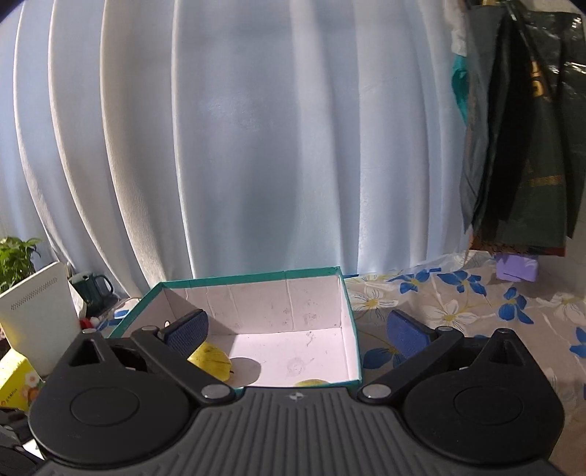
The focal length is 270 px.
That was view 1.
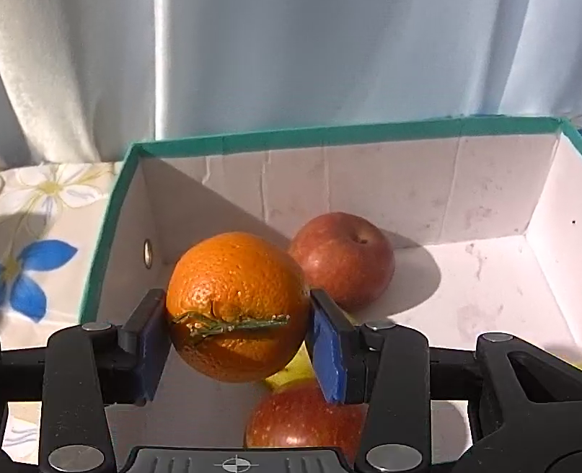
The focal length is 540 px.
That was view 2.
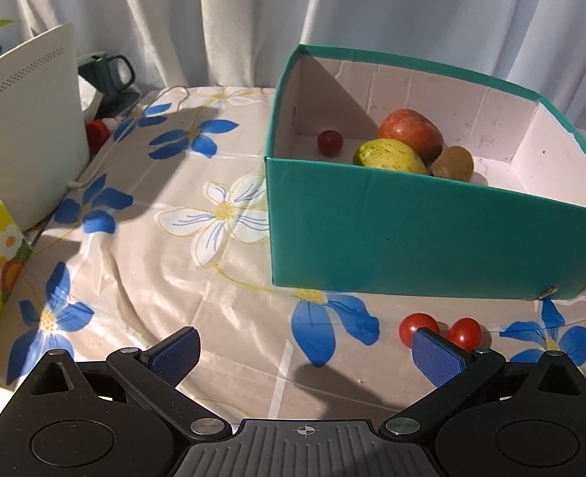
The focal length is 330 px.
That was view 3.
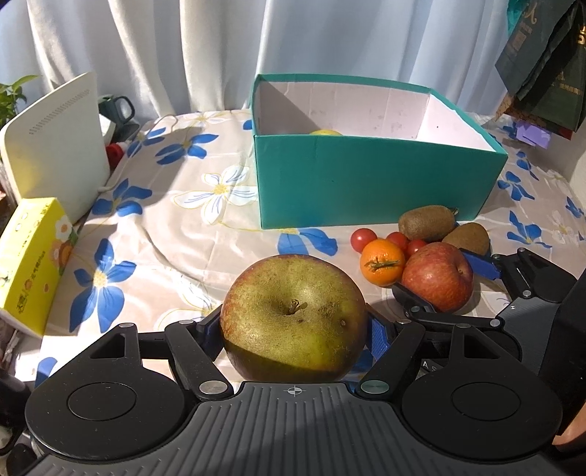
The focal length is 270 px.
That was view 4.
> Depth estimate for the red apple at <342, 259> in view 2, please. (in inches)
Roughly 12.3 inches
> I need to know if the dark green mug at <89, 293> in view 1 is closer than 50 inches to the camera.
Yep
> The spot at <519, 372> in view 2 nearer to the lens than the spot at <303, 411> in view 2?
Yep
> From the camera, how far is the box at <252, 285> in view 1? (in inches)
Roughly 15.5 inches
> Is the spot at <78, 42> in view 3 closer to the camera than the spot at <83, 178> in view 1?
Yep
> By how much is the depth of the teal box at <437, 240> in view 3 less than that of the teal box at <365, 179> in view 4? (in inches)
2.6 inches
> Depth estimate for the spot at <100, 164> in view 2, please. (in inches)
Roughly 18.4 inches
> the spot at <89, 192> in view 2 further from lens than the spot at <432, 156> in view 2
Yep
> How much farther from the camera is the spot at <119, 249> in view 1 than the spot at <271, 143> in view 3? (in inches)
14.6 inches
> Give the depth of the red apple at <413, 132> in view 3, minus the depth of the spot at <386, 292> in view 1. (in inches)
-7.7 inches
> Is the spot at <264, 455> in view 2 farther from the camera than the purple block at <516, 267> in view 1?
Nope
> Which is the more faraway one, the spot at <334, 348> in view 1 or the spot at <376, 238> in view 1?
The spot at <376, 238> in view 1
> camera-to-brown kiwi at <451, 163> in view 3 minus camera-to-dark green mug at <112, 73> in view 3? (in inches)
Roughly -5.5 inches
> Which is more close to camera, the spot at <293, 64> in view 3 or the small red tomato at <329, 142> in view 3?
The spot at <293, 64> in view 3
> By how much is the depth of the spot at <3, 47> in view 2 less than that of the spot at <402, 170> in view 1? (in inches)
4.1 inches
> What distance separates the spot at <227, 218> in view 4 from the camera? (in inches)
Roughly 11.6 inches
